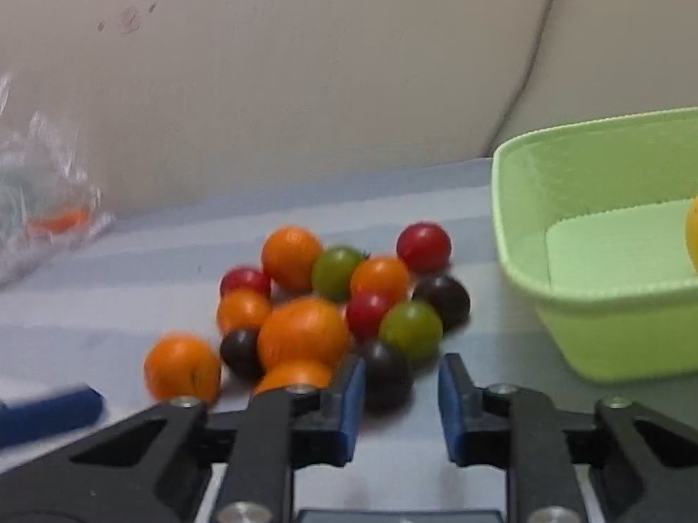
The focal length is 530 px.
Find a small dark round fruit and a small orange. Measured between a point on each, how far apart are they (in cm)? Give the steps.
Small dark round fruit: pixel (440, 290), depth ≈ 21.9 cm
Small orange: pixel (292, 249), depth ≈ 27.0 cm
Difference across the image ≈ 7.5 cm
Depth difference = 27.0 − 21.9 = 5.1 cm
Total distance = √(difference across the image² + depth difference²) = √(7.5² + 5.1²) = 9.1 cm
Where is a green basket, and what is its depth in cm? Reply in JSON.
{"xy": [592, 202], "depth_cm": 25.5}
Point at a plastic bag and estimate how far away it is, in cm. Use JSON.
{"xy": [26, 205], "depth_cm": 49.2}
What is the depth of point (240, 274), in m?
0.263
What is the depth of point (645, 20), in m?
0.313
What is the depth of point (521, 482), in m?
0.067
